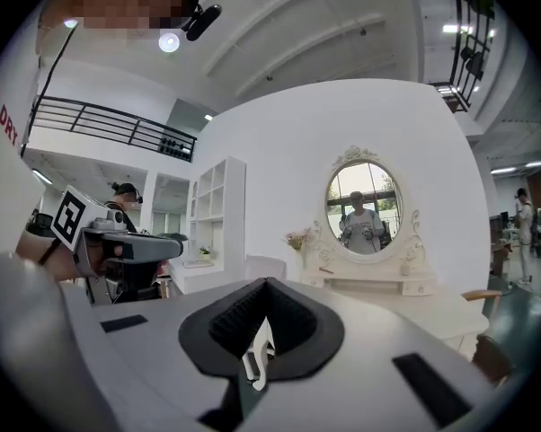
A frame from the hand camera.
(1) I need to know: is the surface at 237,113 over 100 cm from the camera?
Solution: Yep
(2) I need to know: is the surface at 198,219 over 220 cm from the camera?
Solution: Nope
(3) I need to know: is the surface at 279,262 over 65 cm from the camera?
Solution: Yep
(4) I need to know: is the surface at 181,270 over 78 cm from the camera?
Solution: Yep
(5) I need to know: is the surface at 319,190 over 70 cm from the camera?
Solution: Yep
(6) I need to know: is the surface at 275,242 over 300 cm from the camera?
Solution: Nope
